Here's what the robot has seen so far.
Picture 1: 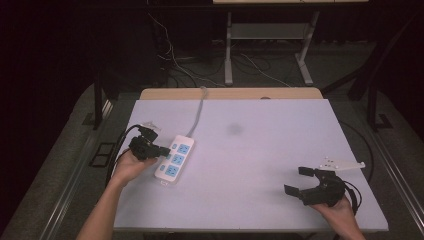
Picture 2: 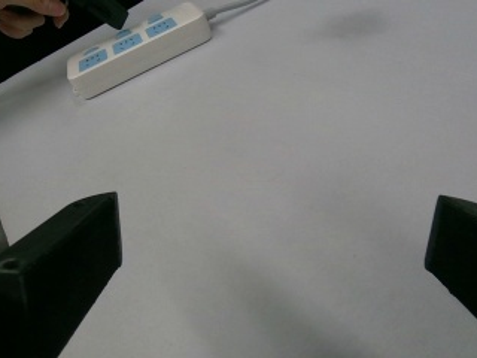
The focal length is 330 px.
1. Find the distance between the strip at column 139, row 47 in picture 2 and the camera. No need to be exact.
34cm
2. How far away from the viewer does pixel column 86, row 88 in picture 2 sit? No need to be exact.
35cm
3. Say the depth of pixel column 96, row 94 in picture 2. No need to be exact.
36cm
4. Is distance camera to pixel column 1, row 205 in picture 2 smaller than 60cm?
yep
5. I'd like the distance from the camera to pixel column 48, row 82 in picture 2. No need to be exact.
44cm
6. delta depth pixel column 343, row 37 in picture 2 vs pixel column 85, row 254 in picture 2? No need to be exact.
21cm
